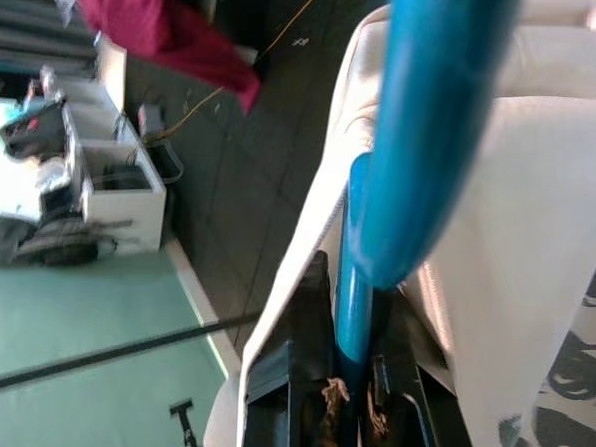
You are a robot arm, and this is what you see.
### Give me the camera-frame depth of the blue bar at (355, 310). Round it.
around 7 cm

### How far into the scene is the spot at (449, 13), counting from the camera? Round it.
around 5 cm

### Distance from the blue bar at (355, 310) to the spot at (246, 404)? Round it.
around 2 cm

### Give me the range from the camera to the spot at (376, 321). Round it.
around 7 cm

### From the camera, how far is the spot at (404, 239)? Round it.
around 6 cm

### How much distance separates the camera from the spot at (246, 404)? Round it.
around 7 cm

